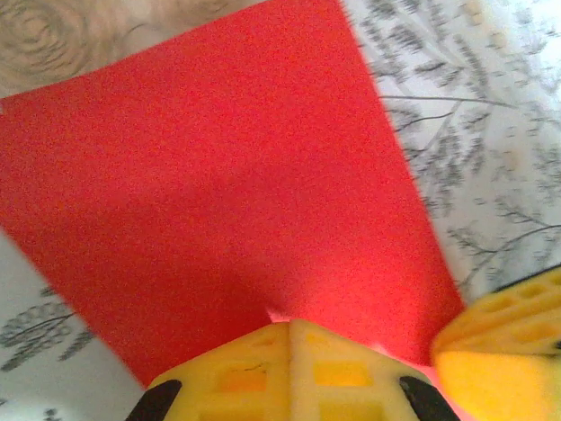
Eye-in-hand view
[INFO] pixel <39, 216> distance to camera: 0.08 m.
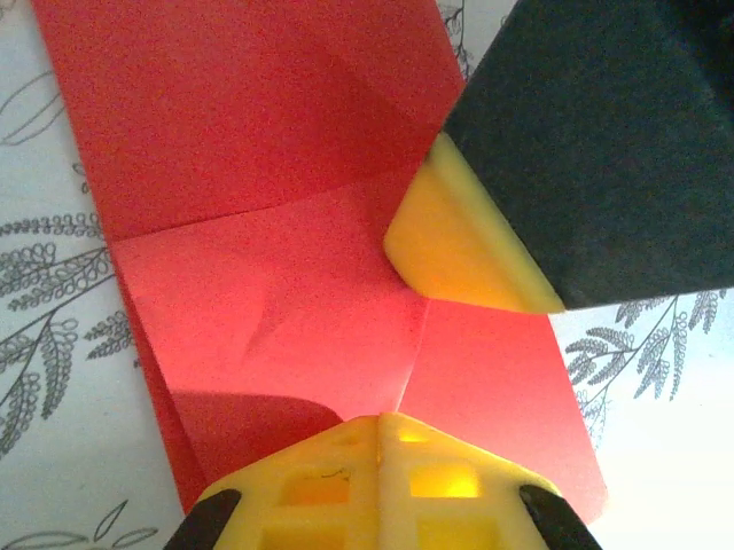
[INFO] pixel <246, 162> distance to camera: 0.10 m.
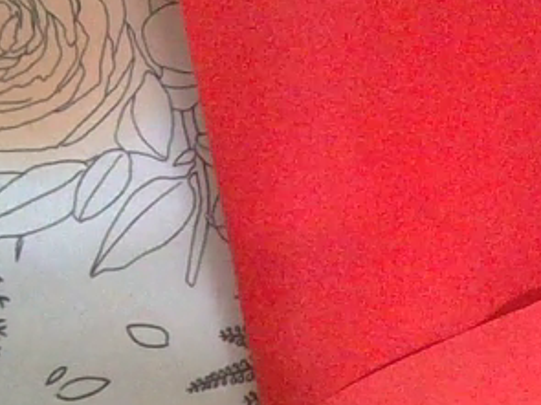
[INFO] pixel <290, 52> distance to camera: 0.10 m.
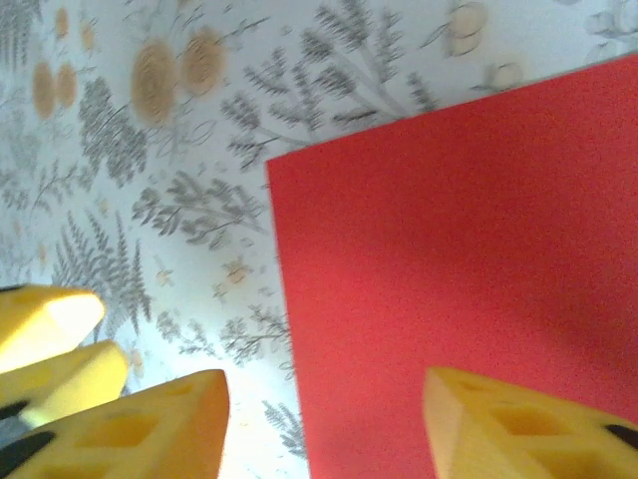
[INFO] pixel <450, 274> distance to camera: 0.12 m.
